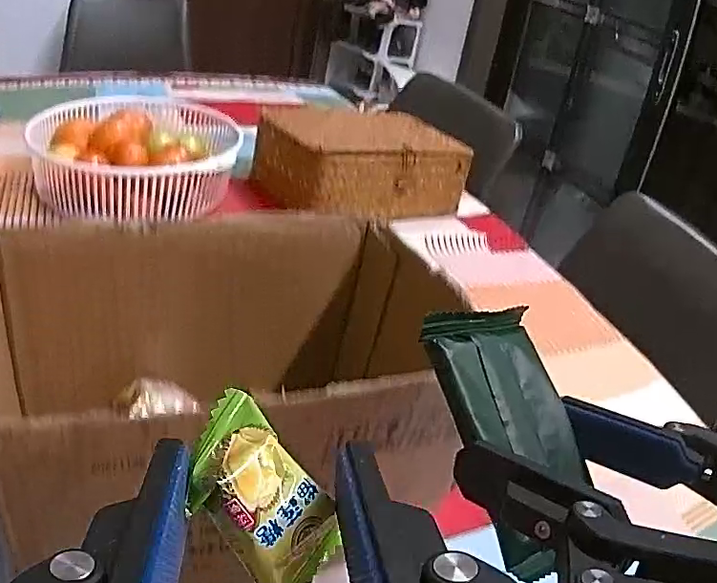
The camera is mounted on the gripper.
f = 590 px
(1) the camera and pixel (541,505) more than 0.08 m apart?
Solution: yes
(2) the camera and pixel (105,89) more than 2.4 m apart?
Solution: no
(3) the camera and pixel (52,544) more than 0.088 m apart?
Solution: yes
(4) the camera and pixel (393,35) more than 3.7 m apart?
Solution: no
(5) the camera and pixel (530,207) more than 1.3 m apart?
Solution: yes
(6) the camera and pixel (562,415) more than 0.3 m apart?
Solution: no
